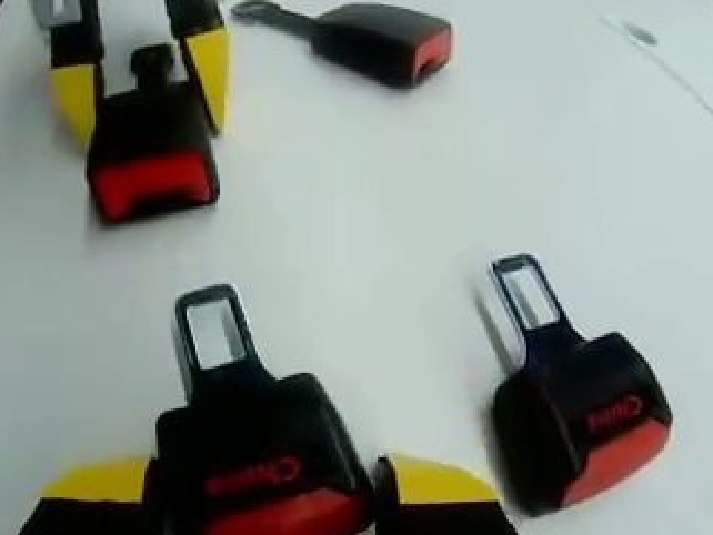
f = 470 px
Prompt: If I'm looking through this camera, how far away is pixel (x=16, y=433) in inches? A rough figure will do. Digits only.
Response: 5

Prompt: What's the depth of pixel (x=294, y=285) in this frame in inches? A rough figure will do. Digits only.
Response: 7

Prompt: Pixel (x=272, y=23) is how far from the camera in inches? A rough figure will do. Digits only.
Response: 12

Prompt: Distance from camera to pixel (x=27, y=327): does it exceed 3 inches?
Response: Yep

